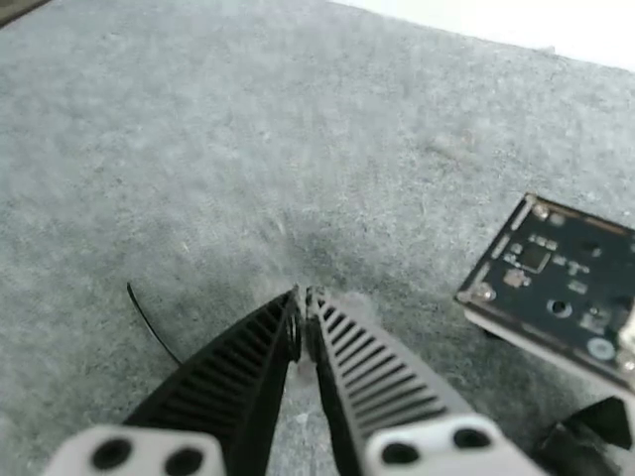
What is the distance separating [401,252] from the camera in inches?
10.01

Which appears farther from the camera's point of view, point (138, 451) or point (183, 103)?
point (183, 103)

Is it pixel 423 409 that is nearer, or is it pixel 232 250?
pixel 423 409

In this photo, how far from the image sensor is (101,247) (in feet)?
0.833

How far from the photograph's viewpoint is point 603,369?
11.9 cm

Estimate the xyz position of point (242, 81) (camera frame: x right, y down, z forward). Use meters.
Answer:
(-0.061, -0.124, 0.360)

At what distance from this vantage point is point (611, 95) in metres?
0.355

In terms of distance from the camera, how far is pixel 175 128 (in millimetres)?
322

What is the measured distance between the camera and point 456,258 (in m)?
0.252

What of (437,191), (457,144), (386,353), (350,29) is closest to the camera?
(386,353)

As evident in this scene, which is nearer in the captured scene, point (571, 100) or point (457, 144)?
point (457, 144)

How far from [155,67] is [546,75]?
322 mm

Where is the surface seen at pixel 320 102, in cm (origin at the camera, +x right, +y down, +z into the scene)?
(0.2, -10.3, 34.4)

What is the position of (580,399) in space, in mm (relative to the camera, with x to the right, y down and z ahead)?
(119, 74, 203)

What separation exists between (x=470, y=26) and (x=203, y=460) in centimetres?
43.7

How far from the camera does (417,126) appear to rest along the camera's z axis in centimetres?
32.6

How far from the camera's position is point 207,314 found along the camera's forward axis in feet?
0.748

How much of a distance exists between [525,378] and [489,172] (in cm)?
14.1

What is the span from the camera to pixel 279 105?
1.118ft

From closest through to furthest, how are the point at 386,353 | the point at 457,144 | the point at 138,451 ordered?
the point at 138,451
the point at 386,353
the point at 457,144

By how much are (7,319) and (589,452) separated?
0.889 feet

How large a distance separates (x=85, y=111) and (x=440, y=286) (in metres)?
0.281

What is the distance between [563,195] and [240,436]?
27.4 centimetres
